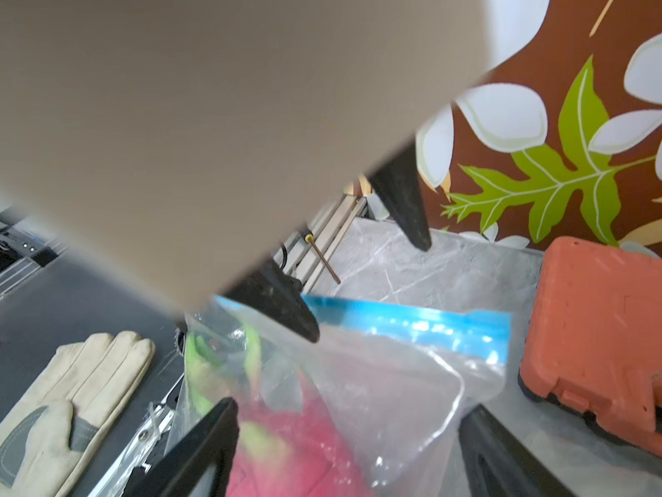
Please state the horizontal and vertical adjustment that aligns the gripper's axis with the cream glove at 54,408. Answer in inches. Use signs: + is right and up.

[-13.2, -8.3]

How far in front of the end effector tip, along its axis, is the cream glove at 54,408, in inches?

5.7

